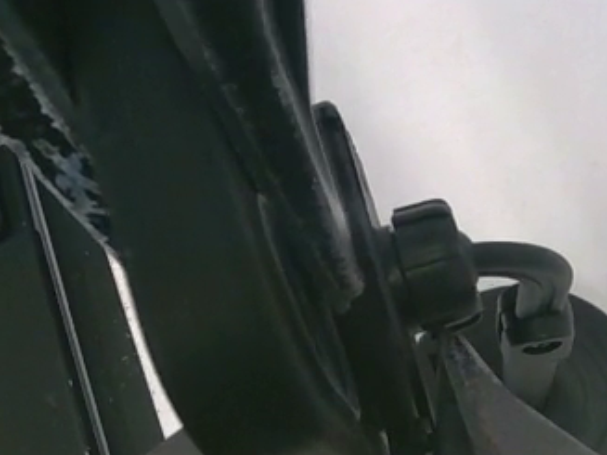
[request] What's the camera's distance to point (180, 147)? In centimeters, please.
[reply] 7.8 cm
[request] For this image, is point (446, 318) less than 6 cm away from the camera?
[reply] no
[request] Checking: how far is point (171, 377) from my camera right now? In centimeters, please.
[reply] 7.4 cm
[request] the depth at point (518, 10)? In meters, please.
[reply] 0.405 m
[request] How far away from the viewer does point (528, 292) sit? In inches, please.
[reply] 7.5 in
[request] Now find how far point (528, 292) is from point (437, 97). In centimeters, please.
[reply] 22.3 cm
